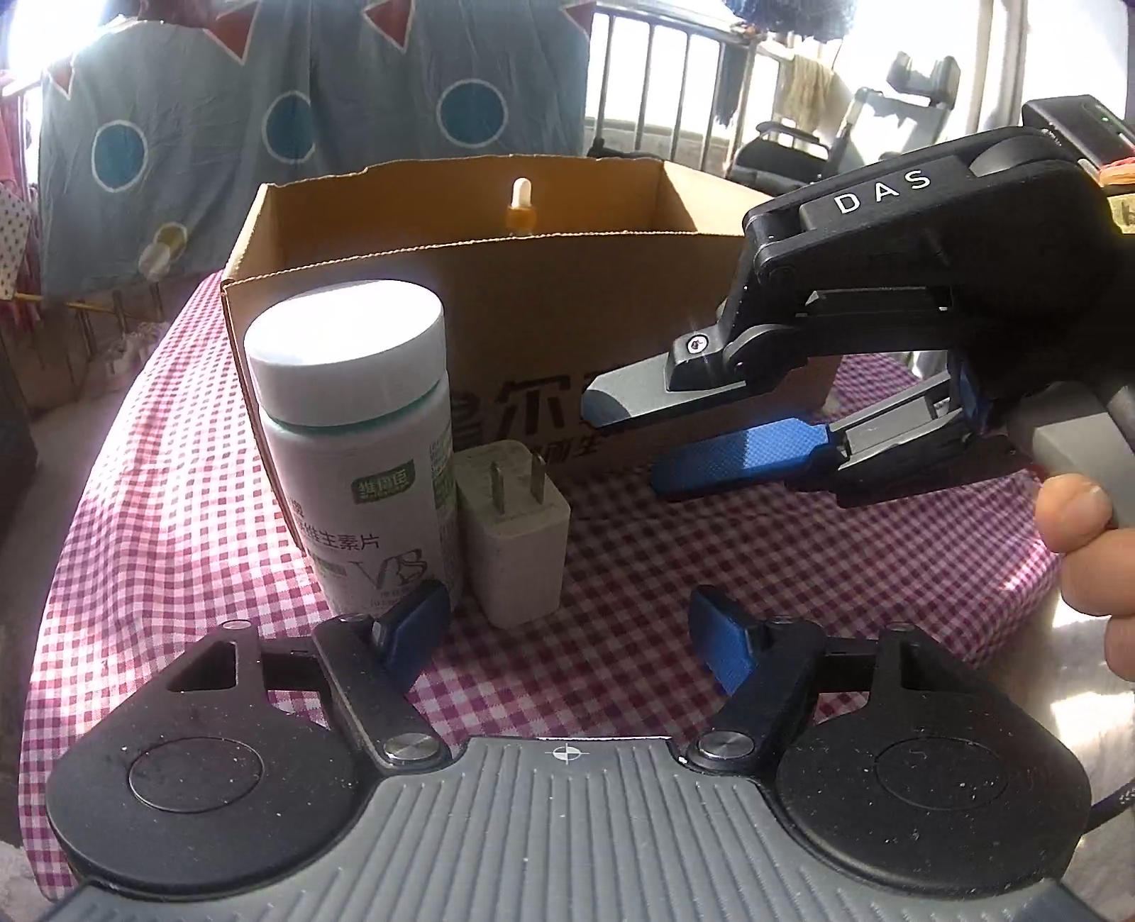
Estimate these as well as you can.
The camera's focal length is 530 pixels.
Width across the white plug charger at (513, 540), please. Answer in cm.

Roughly 3.2 cm.

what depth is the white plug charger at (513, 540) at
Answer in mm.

Roughly 146 mm.

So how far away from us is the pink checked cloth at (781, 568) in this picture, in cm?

Roughly 19.8 cm.

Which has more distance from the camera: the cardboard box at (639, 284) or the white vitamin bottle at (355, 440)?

The cardboard box.

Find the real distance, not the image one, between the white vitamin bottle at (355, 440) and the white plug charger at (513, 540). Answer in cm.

Roughly 5.5 cm.

